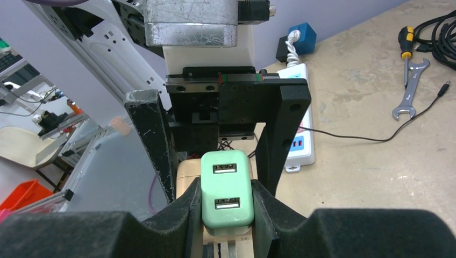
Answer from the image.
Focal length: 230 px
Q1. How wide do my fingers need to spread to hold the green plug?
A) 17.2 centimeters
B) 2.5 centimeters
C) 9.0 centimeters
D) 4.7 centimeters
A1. B) 2.5 centimeters

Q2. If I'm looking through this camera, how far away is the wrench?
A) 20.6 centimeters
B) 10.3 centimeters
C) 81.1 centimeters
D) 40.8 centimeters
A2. D) 40.8 centimeters

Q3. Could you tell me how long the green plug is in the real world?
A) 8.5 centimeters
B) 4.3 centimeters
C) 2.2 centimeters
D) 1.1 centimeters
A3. B) 4.3 centimeters

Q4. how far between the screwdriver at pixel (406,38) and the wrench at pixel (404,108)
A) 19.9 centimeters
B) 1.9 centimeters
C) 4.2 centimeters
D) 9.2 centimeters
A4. A) 19.9 centimeters

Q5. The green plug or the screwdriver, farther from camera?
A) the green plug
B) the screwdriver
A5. B) the screwdriver

